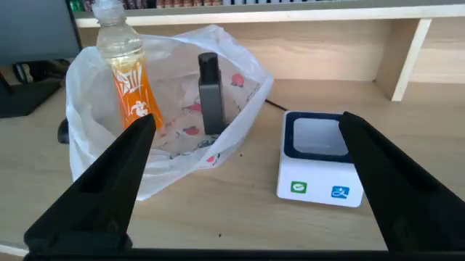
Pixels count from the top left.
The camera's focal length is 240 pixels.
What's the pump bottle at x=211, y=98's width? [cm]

Around 3.8 centimeters across.

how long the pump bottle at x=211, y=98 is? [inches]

close to 5.6 inches

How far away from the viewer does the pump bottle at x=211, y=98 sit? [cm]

The pump bottle at x=211, y=98 sits about 39.6 centimeters away.

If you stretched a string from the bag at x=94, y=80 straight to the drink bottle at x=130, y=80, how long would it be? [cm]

About 7.9 centimeters, straight-line.

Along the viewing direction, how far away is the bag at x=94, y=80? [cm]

Roughly 39.2 centimeters.

